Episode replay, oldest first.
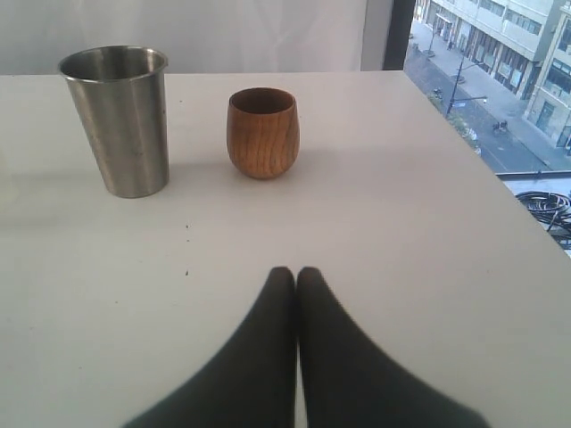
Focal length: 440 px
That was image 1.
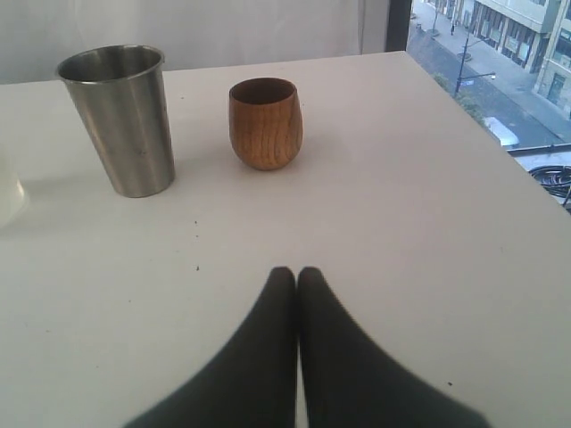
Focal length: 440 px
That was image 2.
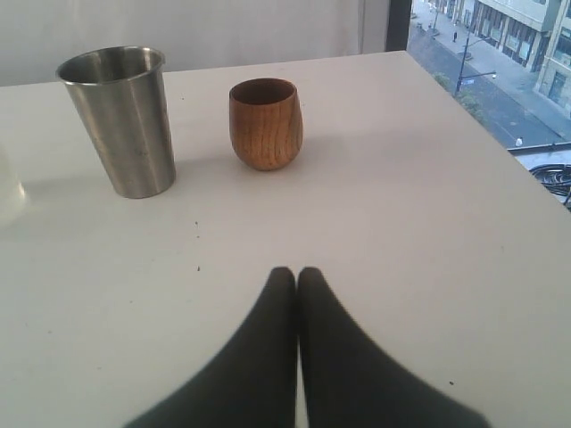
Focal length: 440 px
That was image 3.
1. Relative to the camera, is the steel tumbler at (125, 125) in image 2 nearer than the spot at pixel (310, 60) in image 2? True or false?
True.
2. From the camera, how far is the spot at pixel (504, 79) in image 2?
It's roughly 209 cm from the lens.
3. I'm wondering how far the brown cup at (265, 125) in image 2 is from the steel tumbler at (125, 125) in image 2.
My estimate is 13 cm.
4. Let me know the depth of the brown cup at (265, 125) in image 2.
It's about 43 cm away.
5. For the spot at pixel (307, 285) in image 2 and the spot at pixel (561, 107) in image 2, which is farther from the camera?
Farther: the spot at pixel (561, 107) in image 2
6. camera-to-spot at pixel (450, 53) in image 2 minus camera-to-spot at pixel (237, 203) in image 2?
Approximately 179 cm.
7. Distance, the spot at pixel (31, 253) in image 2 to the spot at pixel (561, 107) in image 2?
~214 cm
